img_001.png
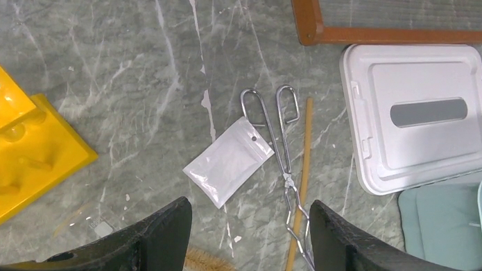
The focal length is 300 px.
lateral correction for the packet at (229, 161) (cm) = left by 3.3
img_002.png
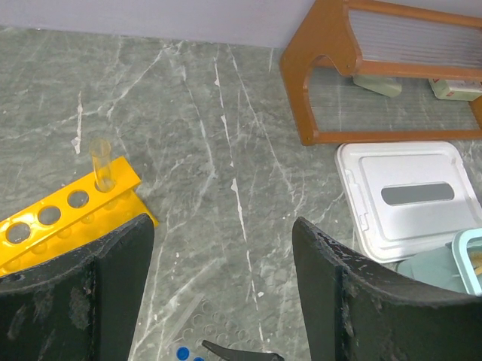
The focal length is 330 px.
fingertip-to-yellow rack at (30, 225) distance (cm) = 26.9
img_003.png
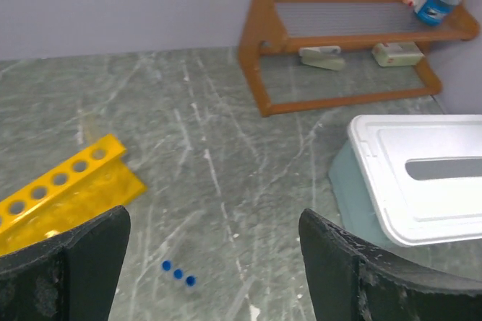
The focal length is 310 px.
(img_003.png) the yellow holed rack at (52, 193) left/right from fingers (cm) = left by 23.4
